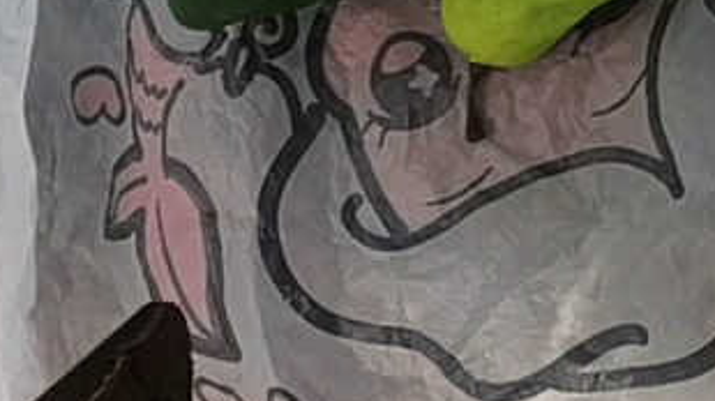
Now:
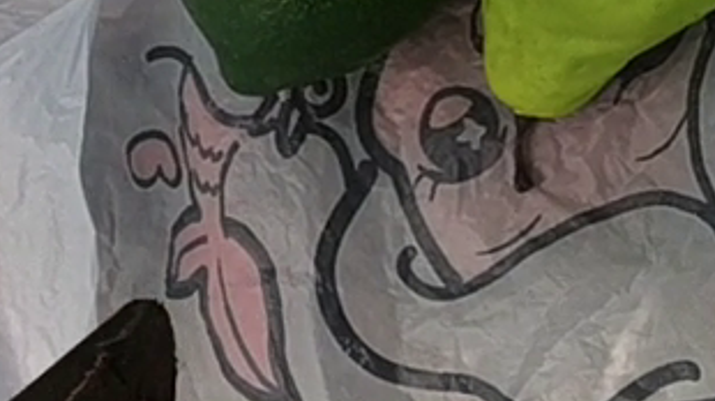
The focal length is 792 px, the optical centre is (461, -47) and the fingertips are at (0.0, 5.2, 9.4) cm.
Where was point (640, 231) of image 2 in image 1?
[592, 188]
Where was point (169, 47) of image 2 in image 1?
out of view
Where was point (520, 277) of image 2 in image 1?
[467, 230]
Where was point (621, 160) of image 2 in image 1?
[576, 114]
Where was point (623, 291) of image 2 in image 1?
[573, 249]
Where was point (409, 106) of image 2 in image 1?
[360, 50]
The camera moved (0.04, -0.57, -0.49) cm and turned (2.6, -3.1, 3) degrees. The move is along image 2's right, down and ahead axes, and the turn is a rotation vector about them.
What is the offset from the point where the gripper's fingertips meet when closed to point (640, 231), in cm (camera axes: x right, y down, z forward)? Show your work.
Match in image 1: (592, 188)
Lens distortion: too large to triangulate
Depth by eye ~ 17.2 cm
Right of the camera ~ 4.1 cm
Down from the camera ~ 6.4 cm
From the fingertips = (right, down, depth) - fingertips = (4.1, 6.4, 17.2) - (0.0, 5.2, 9.4) = (4.1, 1.2, 7.8) cm
Between the fingers? no
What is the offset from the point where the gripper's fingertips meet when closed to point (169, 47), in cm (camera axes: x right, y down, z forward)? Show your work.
Match in image 1: out of view, so can't triangulate
Depth by eye ~ 23.2 cm
Right of the camera ~ -9.0 cm
Down from the camera ~ 2.9 cm
From the fingertips = (right, down, depth) - fingertips = (-9.0, 2.9, 23.2) - (0.0, 5.2, 9.4) = (-9.0, -2.3, 13.8) cm
Between the fingers? no
